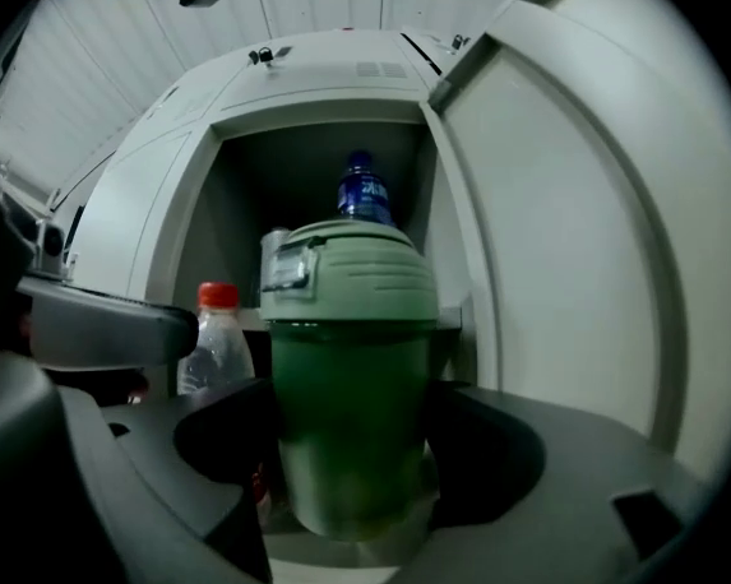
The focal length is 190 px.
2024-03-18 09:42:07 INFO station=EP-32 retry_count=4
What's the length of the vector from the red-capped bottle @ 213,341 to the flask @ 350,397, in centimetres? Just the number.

10.8

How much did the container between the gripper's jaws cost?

Can't tell from the photo.

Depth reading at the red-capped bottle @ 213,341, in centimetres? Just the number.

11.1

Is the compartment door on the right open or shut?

It is open.

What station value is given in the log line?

EP-32

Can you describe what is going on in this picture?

A gripper with dark pads is around a green container with a pale green lid, seen through a wide-angle lens. Behind it is an open pale compartment with a blue-capped bottle inside, and a clear bottle with a red cap stands to the left. A ribbed white ceiling or wall panel shows at the top.

